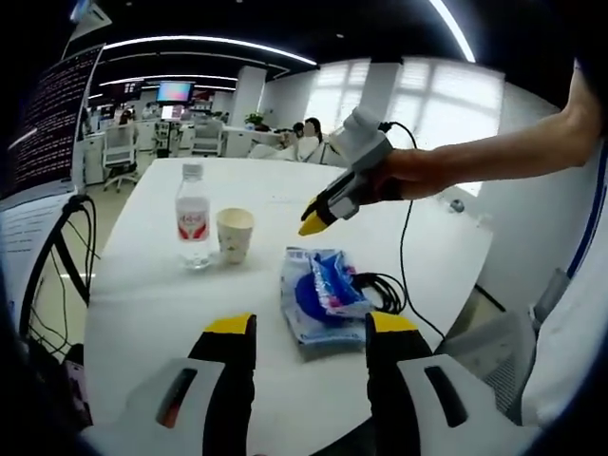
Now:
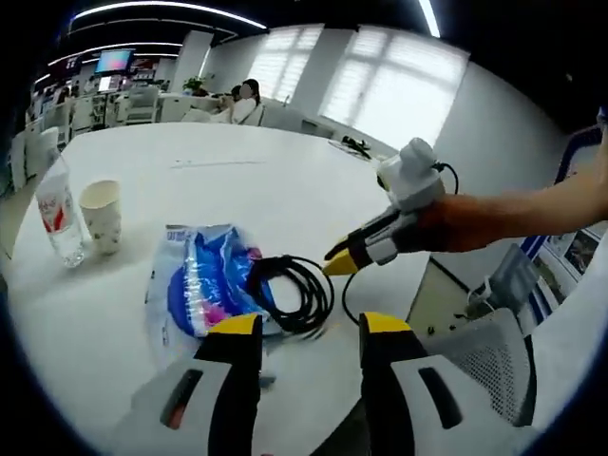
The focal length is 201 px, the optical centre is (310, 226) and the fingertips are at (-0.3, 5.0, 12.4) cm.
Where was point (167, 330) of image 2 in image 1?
[299, 313]
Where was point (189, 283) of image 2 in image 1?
[317, 283]
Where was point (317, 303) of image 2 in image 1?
[393, 308]
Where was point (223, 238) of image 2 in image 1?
[334, 258]
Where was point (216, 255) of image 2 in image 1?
[330, 268]
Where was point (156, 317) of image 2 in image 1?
[290, 305]
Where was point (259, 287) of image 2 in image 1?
[361, 292]
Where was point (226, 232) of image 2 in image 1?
[335, 254]
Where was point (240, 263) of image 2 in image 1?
[345, 275]
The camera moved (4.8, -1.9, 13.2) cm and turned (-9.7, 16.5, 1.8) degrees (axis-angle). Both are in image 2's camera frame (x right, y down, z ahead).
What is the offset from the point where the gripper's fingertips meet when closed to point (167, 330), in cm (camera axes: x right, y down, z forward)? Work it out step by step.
Match in image 1: (299, 313)
Lens distortion: too large to triangulate
Depth: about 14.1 cm
Right of the camera: about -14.1 cm
Down from the camera: about 10.2 cm
From the fingertips = (right, down, depth) - fingertips = (-14.1, 10.2, 14.1) - (-0.3, 5.0, 12.4) = (-13.8, 5.2, 1.7) cm
If I closed now, would that point be between the fingertips? no
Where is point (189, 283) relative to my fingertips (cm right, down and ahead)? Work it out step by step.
Match in image 1: (317, 283)
Lens distortion: too large to triangulate
Depth: about 17.1 cm
Right of the camera: about -12.2 cm
Down from the camera: about 5.7 cm
From the fingertips = (right, down, depth) - fingertips = (-12.2, 5.7, 17.1) - (-0.3, 5.0, 12.4) = (-11.9, 0.7, 4.7) cm
If I closed now, would that point be between the fingertips? no
